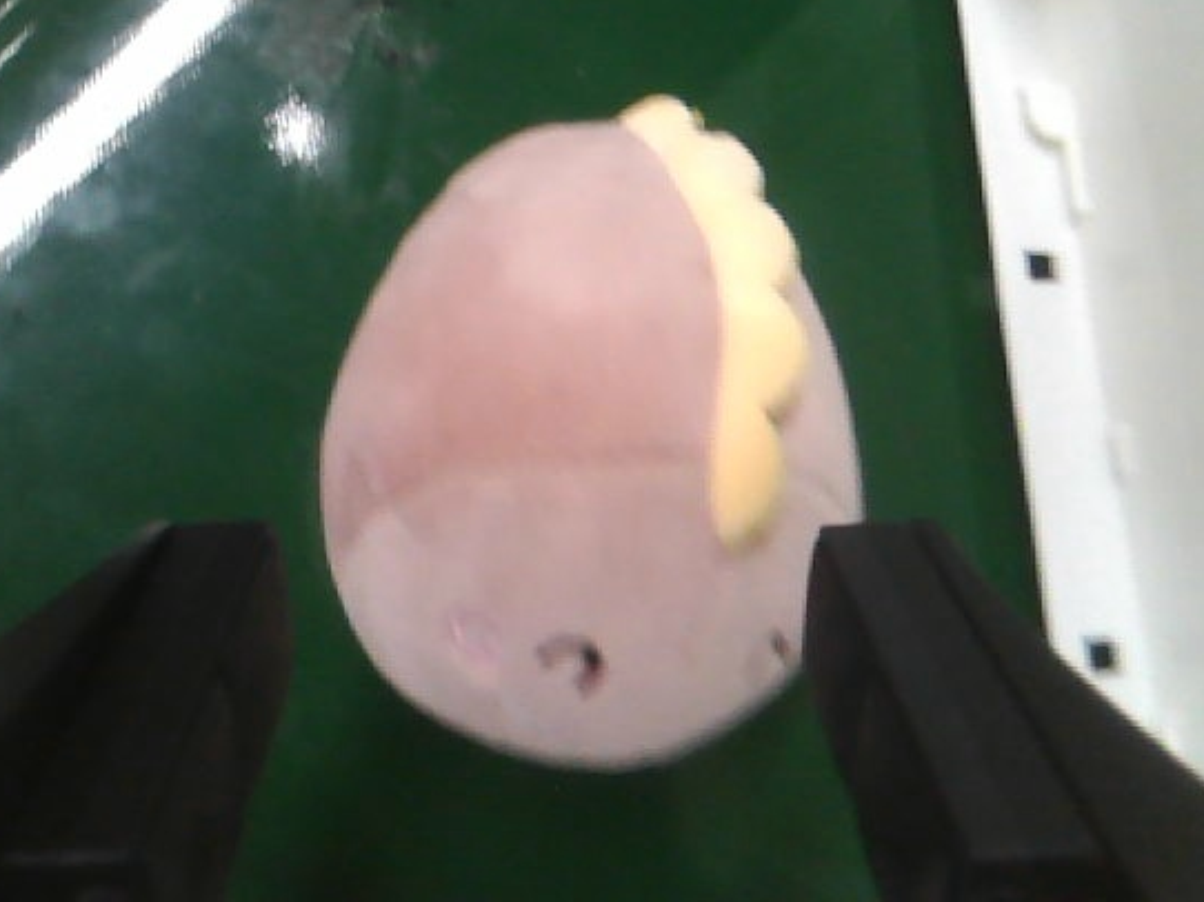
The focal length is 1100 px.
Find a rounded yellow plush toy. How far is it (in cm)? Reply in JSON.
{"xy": [589, 463], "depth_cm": 14.2}
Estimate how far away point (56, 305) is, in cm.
20.9
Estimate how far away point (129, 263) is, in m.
0.213
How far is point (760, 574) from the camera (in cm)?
14.9
